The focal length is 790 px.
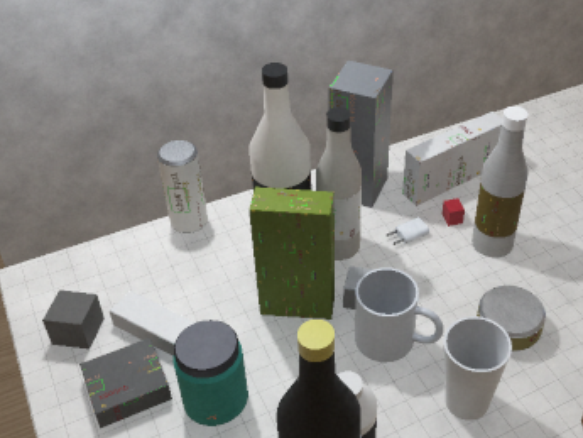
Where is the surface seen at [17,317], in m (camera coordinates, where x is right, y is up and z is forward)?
(-0.346, -0.124, 1.069)

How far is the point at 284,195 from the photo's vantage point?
932 mm

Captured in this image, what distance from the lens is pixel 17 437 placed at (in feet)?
6.469

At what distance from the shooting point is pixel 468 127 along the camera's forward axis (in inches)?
46.13

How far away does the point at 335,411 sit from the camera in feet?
2.261

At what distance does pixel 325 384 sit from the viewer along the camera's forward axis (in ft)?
2.200

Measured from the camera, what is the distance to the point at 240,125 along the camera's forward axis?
148.3 cm

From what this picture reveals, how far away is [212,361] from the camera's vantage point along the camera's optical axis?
0.870m

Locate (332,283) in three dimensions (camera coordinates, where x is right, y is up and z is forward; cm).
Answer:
(5.2, -8.0, 99.9)

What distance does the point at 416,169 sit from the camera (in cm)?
113.6

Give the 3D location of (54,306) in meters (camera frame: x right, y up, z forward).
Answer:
(-0.285, -0.106, 1.014)

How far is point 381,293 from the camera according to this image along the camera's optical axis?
39.55 inches
